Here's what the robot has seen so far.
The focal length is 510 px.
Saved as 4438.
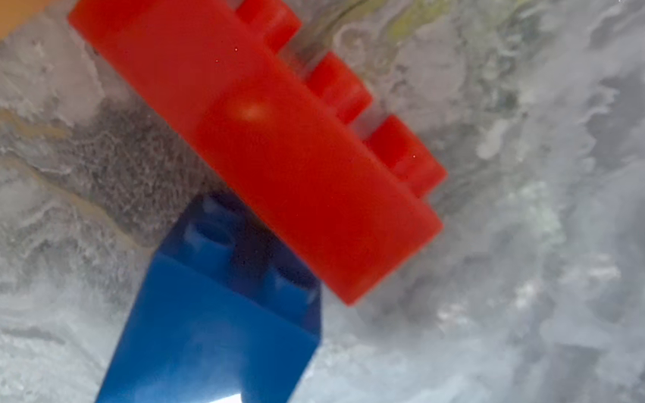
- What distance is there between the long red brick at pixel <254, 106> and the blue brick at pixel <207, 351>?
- About 4.3 cm.
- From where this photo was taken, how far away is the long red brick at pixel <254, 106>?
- About 8.0 cm.
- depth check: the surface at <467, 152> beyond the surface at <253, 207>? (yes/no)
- Yes.
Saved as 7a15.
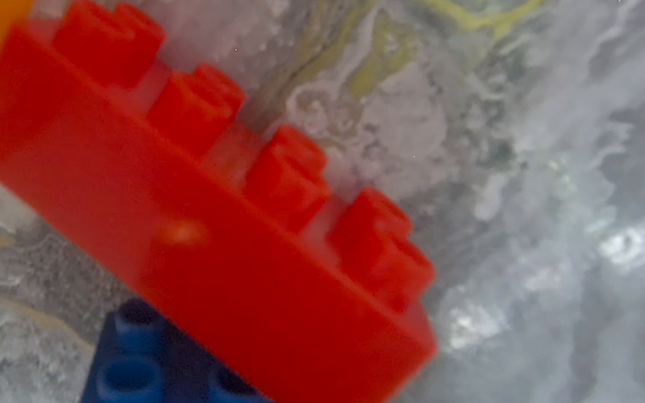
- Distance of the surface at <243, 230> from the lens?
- About 6.3 cm.
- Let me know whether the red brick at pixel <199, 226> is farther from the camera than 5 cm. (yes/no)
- Yes.
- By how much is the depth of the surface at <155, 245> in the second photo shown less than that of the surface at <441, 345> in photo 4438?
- 6.2 cm.
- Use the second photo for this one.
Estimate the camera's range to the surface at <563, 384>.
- About 10.5 cm.
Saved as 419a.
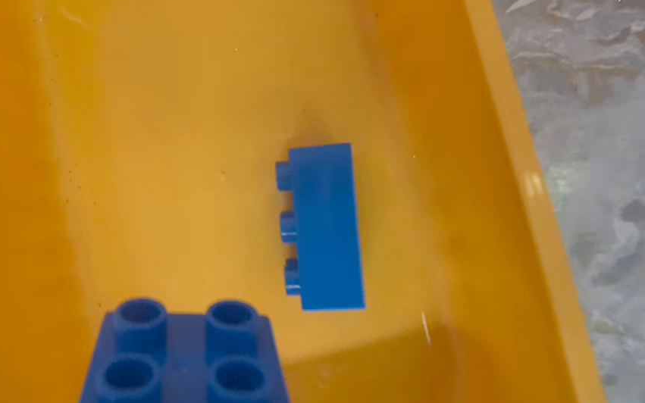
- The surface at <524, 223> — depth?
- About 13.6 cm.
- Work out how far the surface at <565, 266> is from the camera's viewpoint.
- About 13.4 cm.
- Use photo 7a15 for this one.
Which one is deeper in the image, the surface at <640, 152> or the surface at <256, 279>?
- The surface at <640, 152>.
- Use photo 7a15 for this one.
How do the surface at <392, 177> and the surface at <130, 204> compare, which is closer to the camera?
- The surface at <130, 204>.
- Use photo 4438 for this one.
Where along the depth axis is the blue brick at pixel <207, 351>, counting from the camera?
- About 9.4 cm.
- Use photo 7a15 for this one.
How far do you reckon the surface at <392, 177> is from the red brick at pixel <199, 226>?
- About 4.0 cm.
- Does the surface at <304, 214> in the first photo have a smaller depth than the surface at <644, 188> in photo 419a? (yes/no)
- Yes.
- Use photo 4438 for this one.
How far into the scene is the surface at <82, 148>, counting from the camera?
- About 11.1 cm.
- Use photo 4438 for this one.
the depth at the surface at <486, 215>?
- About 11.7 cm.
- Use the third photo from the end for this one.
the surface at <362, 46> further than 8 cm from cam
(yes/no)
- Yes.
